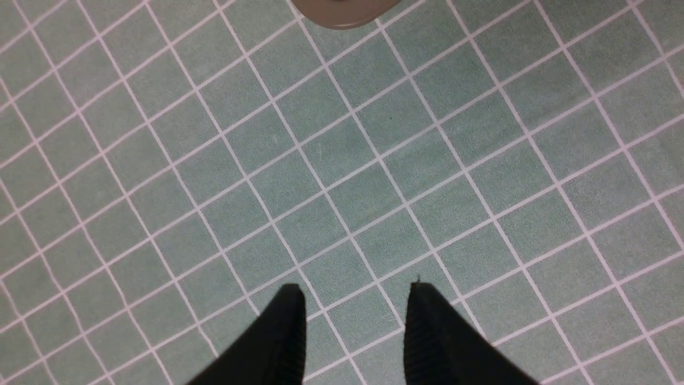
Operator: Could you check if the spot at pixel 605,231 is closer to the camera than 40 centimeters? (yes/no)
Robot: yes
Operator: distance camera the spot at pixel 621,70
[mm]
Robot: 319 millimeters
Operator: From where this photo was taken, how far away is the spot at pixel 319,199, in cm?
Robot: 36.2 centimeters
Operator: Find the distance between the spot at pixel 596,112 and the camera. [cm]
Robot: 32.4 centimeters
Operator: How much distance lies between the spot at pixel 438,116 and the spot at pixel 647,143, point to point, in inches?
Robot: 5.4 inches
